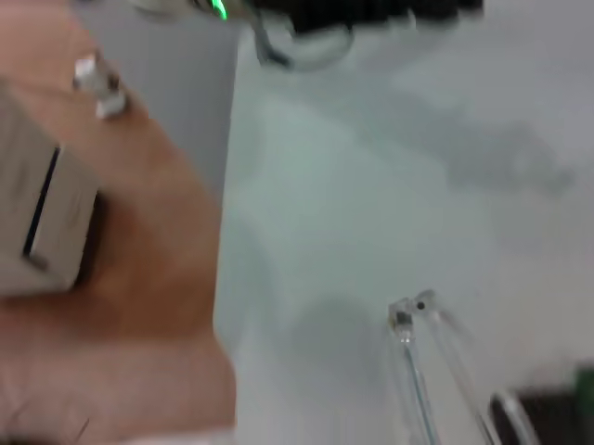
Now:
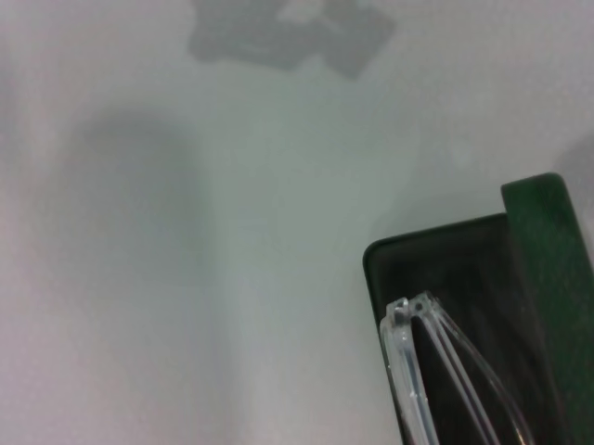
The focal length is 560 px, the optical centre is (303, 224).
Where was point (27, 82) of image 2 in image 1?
[275, 291]
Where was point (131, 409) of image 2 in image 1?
out of view
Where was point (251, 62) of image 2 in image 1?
[411, 299]
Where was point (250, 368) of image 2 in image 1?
out of view
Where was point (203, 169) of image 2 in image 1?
[378, 357]
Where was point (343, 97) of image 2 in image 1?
[468, 328]
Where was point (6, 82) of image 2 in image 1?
[263, 290]
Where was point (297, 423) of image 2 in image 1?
out of view
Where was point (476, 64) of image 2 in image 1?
[551, 321]
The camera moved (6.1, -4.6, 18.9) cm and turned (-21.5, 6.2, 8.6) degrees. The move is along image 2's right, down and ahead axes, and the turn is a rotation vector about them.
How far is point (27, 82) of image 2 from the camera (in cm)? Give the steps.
Same point in image 1: (275, 291)
Lens distortion: small
With the camera's turn undone = (275, 291) rotated by (21.5, -6.2, -8.6) degrees = (206, 86)
Disparity in x = 206 - 27 = 179 px
Pixels from centre = 206 - 303 = -97 px
Depth = (focal length * move right - pixels from centre * move ahead) / disparity = (560 * 6.1 - (-97) * 18.9) / 179 = (3416 - (-1833.3)) / 179 = 5249.3 / 179 = 29.3 cm
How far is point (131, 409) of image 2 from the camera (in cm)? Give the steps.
Same point in image 1: out of view, so can't triangulate
Estimated depth: about 25.5 cm
